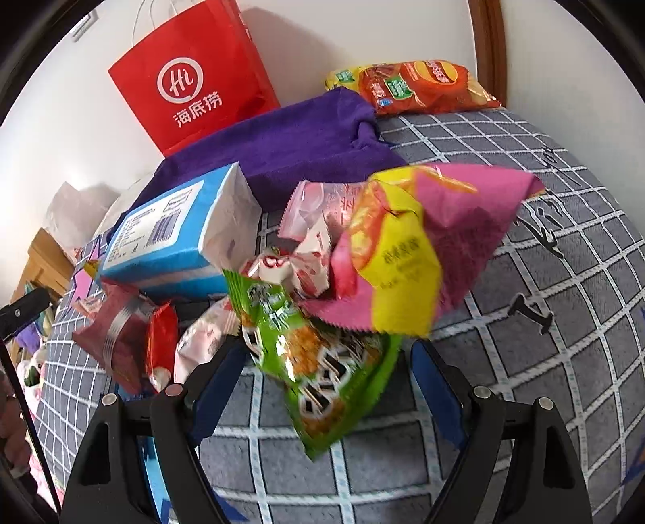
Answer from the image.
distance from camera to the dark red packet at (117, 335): 12 cm
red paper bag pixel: (194, 81)
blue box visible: yes
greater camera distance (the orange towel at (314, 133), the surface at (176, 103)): no orange towel in this image
